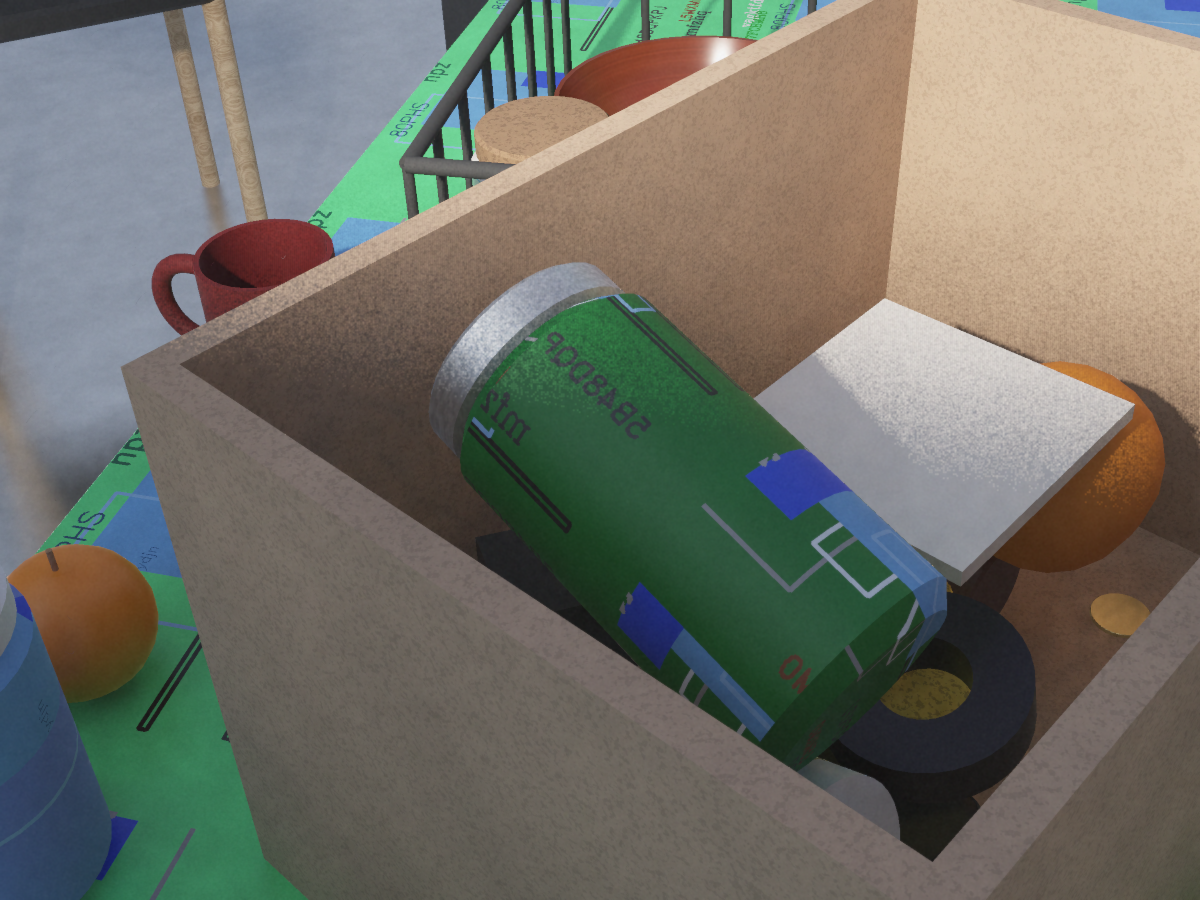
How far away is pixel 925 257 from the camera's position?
65.9 cm

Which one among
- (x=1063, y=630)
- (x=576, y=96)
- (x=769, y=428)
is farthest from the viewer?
(x=576, y=96)

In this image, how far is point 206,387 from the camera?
15.08 inches

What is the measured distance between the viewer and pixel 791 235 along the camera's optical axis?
0.600 meters

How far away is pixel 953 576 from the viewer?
1.501 ft

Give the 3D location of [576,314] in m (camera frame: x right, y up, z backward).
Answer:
(-0.006, 0.036, -0.389)

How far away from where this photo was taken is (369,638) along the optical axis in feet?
1.191

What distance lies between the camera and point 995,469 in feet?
1.600

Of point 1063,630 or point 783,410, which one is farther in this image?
point 1063,630

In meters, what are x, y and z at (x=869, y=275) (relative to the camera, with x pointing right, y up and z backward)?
(0.124, 0.080, -0.666)

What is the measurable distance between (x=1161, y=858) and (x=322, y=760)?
0.779 ft

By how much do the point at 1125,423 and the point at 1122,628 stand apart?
12.6cm

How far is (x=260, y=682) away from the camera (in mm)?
437

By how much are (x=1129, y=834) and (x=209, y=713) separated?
0.374 metres

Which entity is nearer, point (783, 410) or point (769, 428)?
point (769, 428)

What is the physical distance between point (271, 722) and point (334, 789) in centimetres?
3.0

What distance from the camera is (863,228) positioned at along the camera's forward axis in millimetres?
643

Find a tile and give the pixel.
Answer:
(942, 430)
